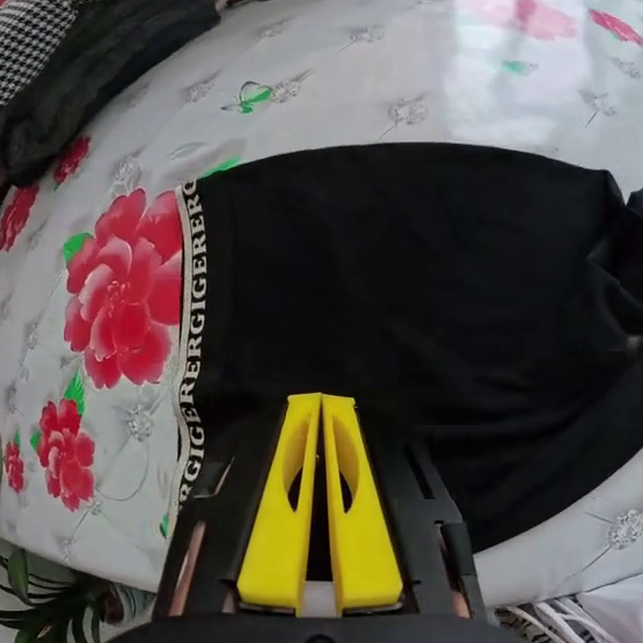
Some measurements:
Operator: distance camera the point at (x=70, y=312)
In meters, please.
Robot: 0.343 m
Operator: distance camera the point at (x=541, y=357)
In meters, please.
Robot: 0.200 m
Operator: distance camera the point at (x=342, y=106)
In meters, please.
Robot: 0.294 m
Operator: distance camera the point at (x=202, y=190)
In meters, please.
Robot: 0.308 m
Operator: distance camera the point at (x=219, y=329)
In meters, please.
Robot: 0.272 m
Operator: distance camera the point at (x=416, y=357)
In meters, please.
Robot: 0.223 m
